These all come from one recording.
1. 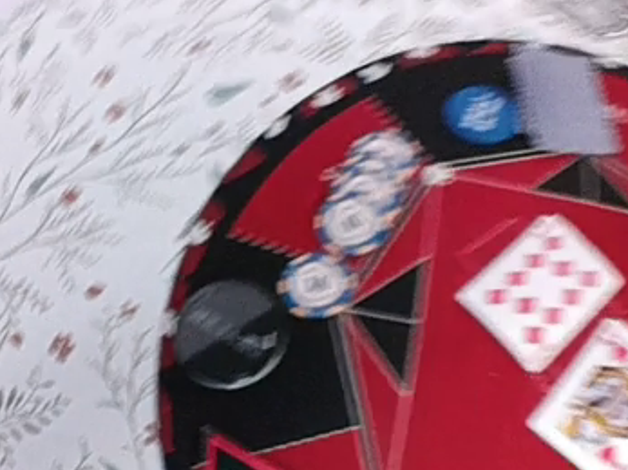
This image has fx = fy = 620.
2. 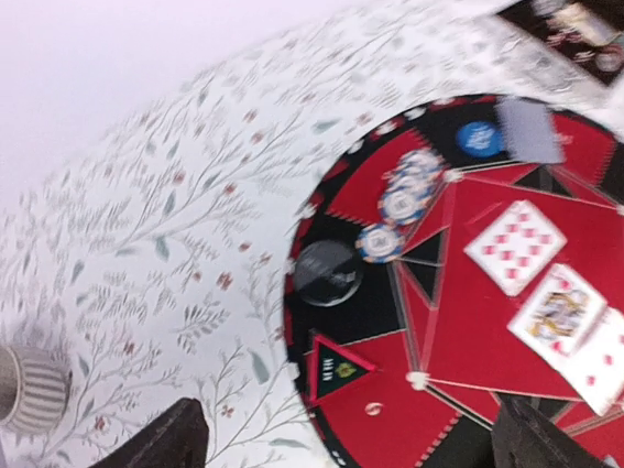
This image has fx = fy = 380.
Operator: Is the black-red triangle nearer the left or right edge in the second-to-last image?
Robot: right
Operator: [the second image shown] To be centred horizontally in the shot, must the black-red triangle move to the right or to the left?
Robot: left
